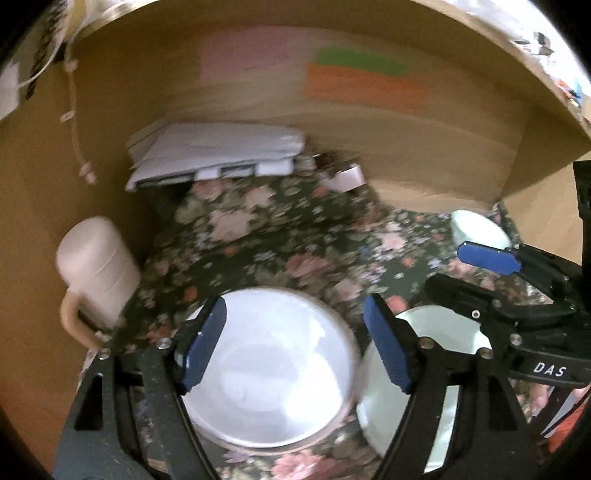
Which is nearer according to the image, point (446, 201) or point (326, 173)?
point (326, 173)

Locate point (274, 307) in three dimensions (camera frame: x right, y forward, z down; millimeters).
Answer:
(-20, 208, 65)

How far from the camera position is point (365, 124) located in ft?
1.131

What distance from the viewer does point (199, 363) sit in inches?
2.82

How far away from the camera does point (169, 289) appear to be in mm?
260

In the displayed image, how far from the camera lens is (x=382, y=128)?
0.347 meters

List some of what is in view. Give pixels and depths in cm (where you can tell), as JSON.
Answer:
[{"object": "pale green plate", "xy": [454, 332], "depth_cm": 21.5}, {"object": "cream mug", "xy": [96, 269]}, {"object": "white bowl", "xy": [269, 365]}, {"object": "floral cloth", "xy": [277, 236], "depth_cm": 34.8}]

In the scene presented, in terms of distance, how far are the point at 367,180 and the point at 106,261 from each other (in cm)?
43.4

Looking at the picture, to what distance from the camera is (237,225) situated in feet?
0.966

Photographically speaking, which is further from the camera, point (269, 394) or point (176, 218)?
point (176, 218)

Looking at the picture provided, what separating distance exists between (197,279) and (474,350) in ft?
1.246

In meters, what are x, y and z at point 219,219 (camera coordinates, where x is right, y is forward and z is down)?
(-0.098, 0.284, -0.025)

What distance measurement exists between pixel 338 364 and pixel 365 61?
1.347 feet

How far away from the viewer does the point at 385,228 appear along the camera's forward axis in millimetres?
396

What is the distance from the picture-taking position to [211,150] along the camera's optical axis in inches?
10.12

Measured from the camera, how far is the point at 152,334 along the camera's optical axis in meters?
0.210

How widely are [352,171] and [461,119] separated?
0.269m
